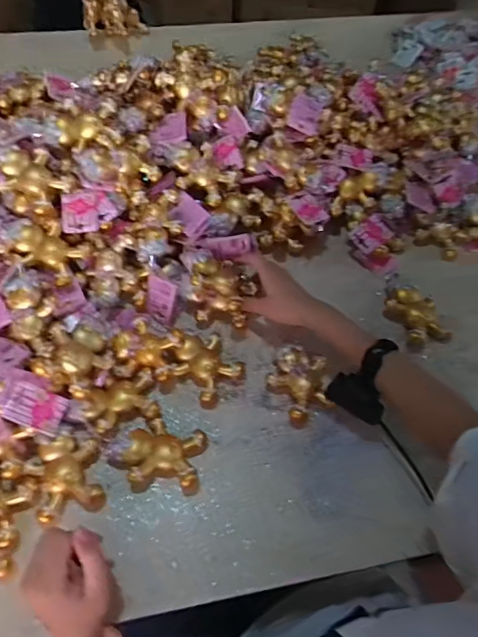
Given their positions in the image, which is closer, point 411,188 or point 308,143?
point 308,143

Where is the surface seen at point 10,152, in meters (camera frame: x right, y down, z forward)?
(-0.303, -0.220, 0.626)

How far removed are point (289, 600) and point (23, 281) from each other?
0.538 metres

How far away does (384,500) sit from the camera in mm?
552

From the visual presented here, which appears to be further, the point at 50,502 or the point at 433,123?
the point at 433,123

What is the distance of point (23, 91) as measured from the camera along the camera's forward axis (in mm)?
767

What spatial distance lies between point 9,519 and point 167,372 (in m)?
0.233

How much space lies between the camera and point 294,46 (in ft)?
3.442

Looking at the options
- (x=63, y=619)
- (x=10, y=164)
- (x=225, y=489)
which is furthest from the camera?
(x=10, y=164)

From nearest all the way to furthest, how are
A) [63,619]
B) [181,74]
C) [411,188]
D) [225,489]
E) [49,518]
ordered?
[63,619], [49,518], [225,489], [181,74], [411,188]

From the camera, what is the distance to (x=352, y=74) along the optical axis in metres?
0.843

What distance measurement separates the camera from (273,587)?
51.9cm

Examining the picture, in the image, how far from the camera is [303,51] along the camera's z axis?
1.029 m

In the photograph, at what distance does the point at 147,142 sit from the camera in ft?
2.258

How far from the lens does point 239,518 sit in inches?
22.06

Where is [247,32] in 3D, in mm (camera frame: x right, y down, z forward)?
(19, -652, 1078)

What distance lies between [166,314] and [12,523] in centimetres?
30.6

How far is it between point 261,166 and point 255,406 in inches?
14.51

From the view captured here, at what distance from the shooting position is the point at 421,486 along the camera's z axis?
21.59 inches

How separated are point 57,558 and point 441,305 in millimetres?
605

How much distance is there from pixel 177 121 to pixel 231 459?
1.607ft

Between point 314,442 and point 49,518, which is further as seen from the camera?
point 314,442

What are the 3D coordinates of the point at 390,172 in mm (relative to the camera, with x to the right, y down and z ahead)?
(242, -233, 751)
